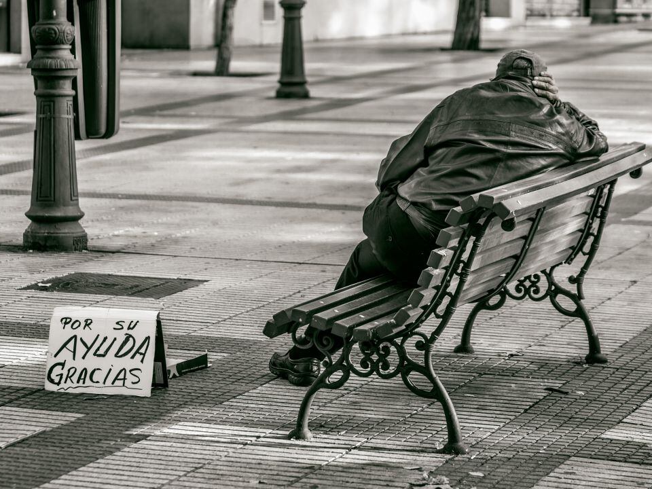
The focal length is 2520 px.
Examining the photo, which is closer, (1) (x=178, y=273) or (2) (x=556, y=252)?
(2) (x=556, y=252)

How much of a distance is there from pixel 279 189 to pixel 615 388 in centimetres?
1014

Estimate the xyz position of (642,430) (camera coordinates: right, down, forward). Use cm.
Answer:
(113, 67, 904)

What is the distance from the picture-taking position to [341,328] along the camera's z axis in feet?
27.9

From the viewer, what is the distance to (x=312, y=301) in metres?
9.08

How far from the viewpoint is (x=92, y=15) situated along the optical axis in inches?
621

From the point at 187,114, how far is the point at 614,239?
15.4 m

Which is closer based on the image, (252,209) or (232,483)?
(232,483)

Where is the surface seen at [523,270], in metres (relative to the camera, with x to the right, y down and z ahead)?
(0.78, 0.10, 9.93)

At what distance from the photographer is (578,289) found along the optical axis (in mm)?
11010

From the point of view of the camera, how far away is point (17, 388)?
977cm

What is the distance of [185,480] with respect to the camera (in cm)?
789

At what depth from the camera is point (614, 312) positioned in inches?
496

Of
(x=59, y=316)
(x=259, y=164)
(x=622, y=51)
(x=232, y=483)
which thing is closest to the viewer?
(x=232, y=483)

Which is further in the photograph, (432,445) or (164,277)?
(164,277)

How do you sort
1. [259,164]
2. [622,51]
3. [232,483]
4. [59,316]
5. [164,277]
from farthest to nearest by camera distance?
1. [622,51]
2. [259,164]
3. [164,277]
4. [59,316]
5. [232,483]

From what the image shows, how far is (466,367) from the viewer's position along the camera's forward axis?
10614 millimetres

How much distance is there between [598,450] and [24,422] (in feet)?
6.68

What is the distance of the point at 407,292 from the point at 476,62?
42099 mm

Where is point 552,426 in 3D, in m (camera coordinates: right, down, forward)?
(0.82, 0.66, 9.15)

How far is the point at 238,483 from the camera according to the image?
7873 mm

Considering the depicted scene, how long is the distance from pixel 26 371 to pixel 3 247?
5.29m

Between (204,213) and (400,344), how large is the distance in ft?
31.5
